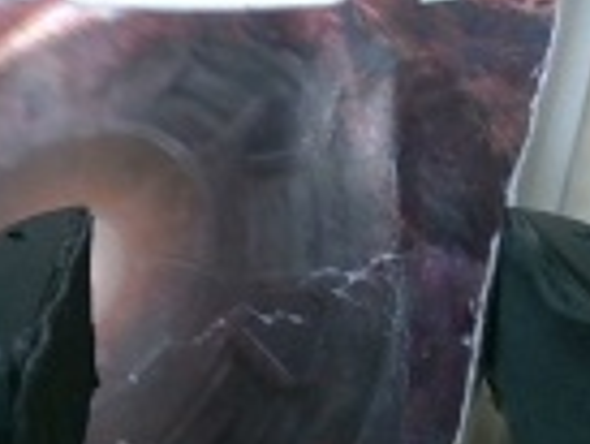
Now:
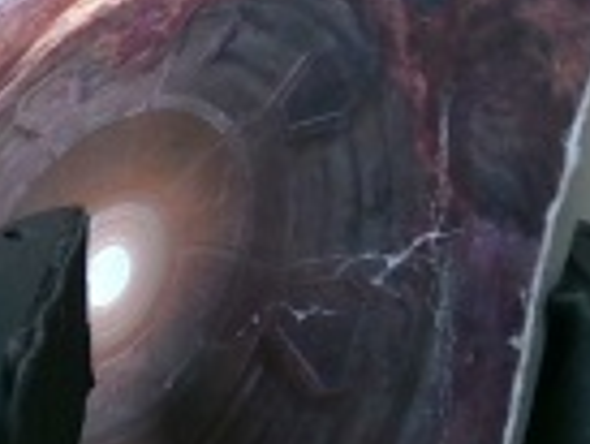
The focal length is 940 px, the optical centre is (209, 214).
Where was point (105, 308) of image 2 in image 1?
hidden
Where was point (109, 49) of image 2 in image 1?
[55, 73]
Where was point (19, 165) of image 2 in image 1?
out of view
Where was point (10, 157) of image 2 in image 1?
out of view
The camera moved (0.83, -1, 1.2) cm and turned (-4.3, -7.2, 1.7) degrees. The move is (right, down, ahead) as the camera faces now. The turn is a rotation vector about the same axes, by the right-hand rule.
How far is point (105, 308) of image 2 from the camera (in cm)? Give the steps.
In image 1: hidden, so can't triangulate
Estimated depth: about 11.6 cm
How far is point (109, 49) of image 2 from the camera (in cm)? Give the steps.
In image 1: (55, 73)
Lens distortion: small
With the camera's turn undone = (55, 73) rotated by (4.3, 7.2, -1.7) degrees = (168, 5)
Shift in x = 168 - 109 = 59 px
Pixels from centre = 168 - 209 = -41 px
Depth = (focal length * move right - pixels from centre * move ahead) / shift = (940 * 0.83 - (-41) * 1.2) / 59 = (780.2 - (-49.2)) / 59 = 829.4 / 59 = 14.1 cm
